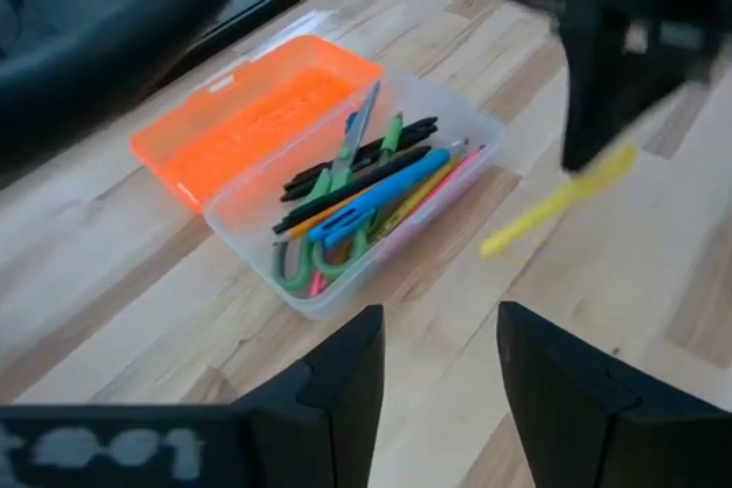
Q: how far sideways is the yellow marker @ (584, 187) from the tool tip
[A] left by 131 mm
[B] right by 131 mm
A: B
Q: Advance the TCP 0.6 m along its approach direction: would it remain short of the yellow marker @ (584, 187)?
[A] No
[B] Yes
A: A
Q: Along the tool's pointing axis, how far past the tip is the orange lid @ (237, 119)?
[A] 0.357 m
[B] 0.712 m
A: A
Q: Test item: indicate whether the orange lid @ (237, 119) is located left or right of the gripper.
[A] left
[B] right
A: A
